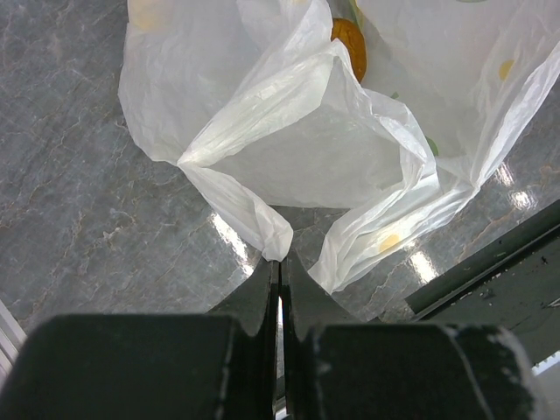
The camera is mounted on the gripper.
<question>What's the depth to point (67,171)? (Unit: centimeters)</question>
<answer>34.1 cm</answer>
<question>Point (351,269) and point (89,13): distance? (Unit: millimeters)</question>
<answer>355 mm</answer>
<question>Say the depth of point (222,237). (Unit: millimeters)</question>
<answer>356 mm</answer>
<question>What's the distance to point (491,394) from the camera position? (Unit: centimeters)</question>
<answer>2.9 cm</answer>
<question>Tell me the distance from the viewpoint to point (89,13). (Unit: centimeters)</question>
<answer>33.2 cm</answer>
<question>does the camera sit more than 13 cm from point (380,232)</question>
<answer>yes</answer>
